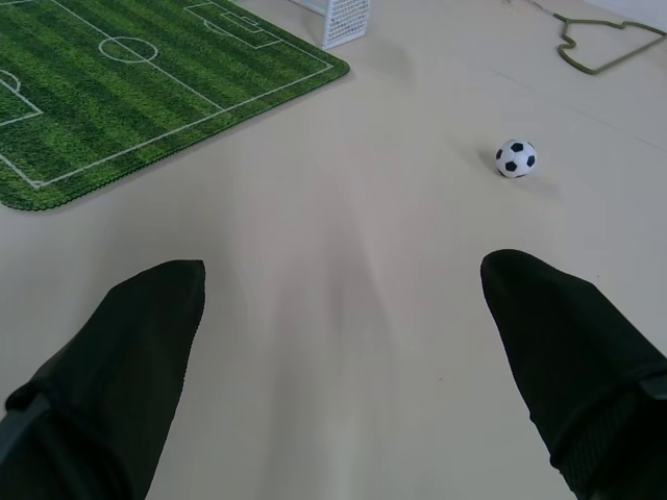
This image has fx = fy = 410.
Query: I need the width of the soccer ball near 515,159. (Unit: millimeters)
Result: Just about 25 millimeters.
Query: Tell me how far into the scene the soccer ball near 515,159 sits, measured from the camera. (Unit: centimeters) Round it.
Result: The soccer ball near 515,159 sits about 25 centimeters away.
